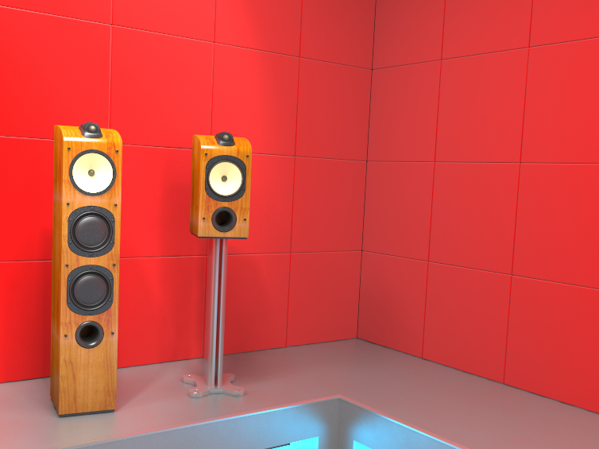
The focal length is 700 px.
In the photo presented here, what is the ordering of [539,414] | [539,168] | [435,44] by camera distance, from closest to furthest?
[539,414], [539,168], [435,44]

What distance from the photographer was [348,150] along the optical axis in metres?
3.85

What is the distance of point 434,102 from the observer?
3543mm

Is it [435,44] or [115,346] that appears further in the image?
[435,44]

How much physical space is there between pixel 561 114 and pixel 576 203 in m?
0.38

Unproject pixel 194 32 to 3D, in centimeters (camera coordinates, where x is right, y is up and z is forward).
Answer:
(-48, 87, 324)

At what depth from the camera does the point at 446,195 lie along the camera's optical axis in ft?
11.4

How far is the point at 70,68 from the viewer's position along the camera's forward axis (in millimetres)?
2908

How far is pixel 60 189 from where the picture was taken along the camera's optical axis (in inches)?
96.6

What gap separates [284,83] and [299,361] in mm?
1388

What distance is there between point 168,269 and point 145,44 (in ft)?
3.32

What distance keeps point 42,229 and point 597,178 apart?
2264mm

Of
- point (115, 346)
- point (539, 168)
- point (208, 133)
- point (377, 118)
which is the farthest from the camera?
point (377, 118)

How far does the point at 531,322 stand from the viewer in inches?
122

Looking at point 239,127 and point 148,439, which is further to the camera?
point 239,127

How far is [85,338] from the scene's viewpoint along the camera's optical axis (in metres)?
2.56

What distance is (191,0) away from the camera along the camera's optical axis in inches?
127

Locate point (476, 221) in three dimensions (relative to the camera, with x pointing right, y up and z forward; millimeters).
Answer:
(830, 14, 3332)

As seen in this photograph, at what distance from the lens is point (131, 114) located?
3.08m

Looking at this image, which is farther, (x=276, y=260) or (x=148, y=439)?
(x=276, y=260)

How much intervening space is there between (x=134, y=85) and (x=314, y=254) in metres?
1.31

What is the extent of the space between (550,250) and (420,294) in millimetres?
784

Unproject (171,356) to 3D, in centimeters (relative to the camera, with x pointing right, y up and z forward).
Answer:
(-60, -62, 329)
